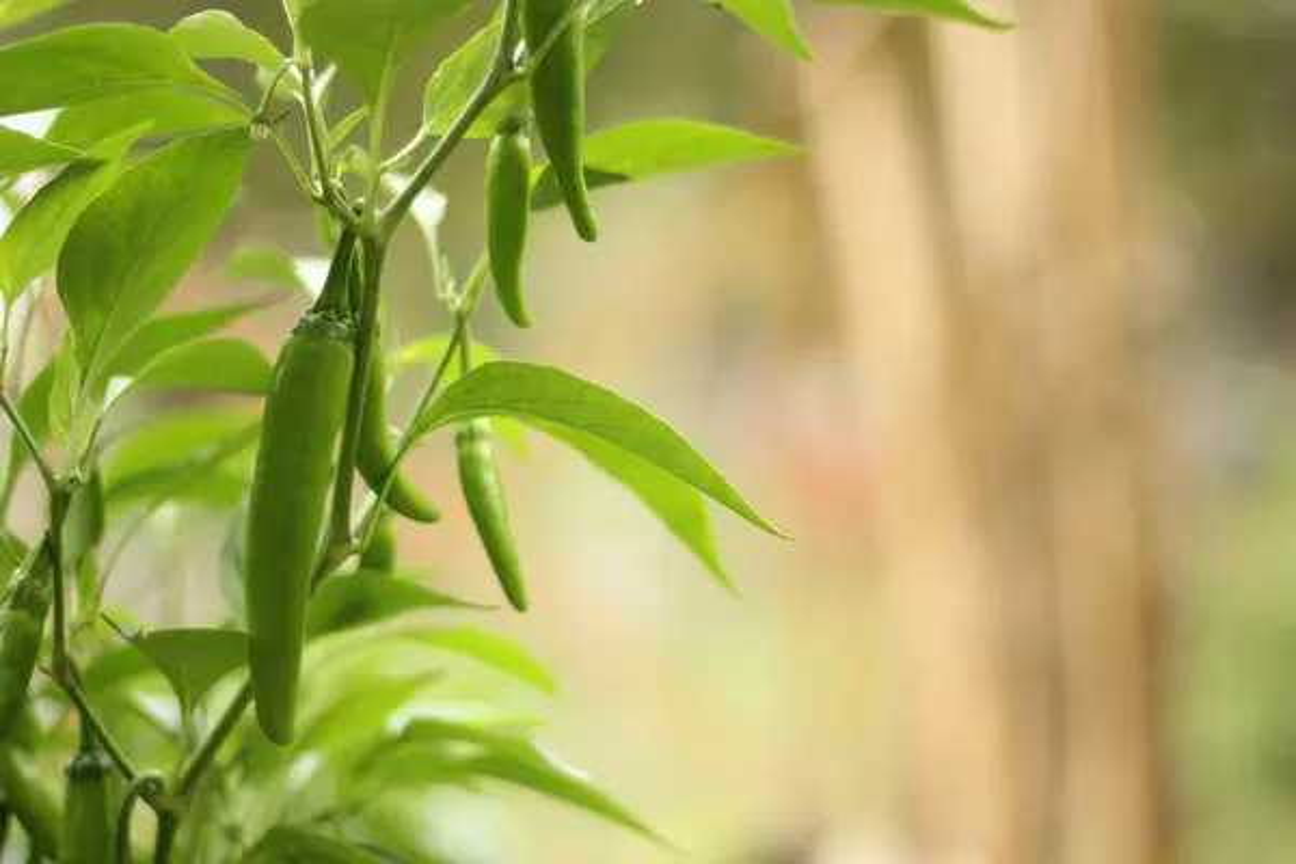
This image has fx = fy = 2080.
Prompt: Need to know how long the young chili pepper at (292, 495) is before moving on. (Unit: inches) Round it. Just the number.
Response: 4

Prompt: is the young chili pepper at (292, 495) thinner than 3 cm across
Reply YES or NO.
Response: YES

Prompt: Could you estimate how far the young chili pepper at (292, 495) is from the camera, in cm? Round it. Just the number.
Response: 40

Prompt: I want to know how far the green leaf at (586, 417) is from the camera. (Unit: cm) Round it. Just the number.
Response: 44

